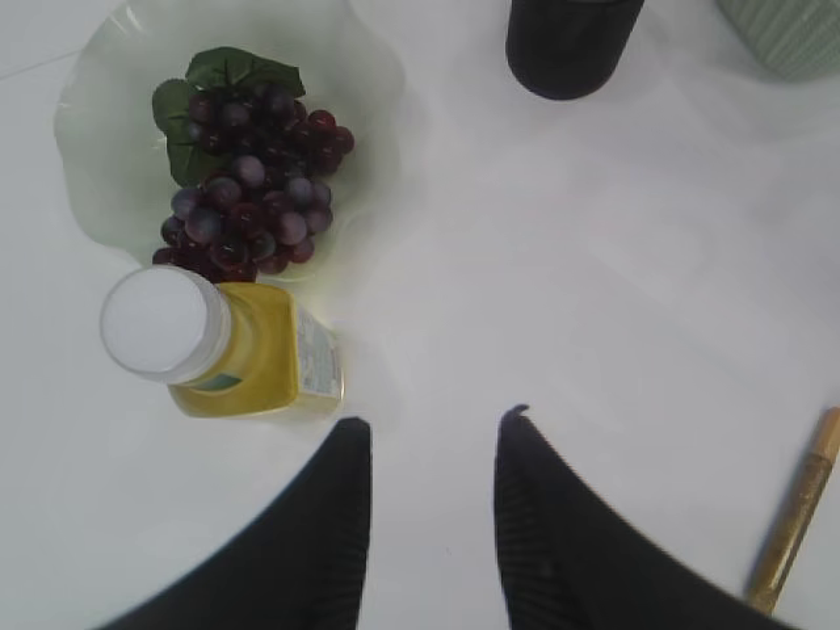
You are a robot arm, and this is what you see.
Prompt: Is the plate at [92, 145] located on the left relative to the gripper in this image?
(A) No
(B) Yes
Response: B

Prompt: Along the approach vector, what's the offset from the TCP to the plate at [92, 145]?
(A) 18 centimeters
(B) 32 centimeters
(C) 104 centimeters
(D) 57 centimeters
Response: B

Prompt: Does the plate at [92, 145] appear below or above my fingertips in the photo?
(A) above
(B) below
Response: A

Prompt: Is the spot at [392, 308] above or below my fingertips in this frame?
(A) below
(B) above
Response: B

